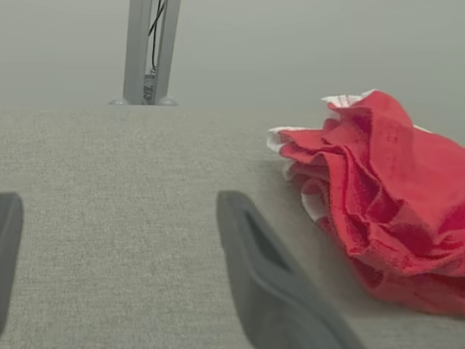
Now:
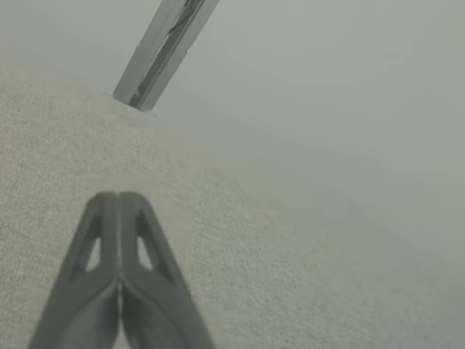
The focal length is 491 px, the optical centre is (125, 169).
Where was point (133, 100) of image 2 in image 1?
[146, 91]
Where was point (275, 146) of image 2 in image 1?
[304, 78]
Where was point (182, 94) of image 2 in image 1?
[190, 67]
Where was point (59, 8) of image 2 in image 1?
[39, 39]
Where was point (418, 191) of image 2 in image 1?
out of view
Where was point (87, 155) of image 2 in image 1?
[90, 173]
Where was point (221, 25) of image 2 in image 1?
out of view
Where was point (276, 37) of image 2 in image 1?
out of view
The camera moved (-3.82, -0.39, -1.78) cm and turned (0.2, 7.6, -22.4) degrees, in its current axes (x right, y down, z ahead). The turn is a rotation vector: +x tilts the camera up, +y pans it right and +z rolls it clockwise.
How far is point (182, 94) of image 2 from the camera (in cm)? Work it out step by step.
Match in image 1: (190, 67)
Lens distortion: small
With the camera's turn undone = (190, 67) rotated by (-0.2, -7.6, 22.4) degrees = (159, 90)
Shift in x = 159 - 182 = -23 px
Pixels from centre = 159 - 125 = 34 px
Depth = (focal length * move right - pixels from centre * move ahead) / shift = (491 * (-3.82) - 34 * (-1.78)) / (-23) = (-1875.62 - (-60.52)) / (-23) = -1815.1 / (-23) = 78.9 cm
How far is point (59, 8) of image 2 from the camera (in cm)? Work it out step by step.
Match in image 1: (39, 39)
Lens distortion: small
With the camera's turn undone = (39, 39) rotated by (-0.2, -7.6, 22.4) degrees = (30, 1)
Shift in x = 30 - 59 = -29 px
Pixels from centre = 30 - 125 = -95 px
Depth = (focal length * move right - pixels from centre * move ahead) / shift = (491 * (-3.82) - (-95) * (-1.78)) / (-29) = (-1875.62 - 169.1) / (-29) = -2044.72 / (-29) = 70.5 cm
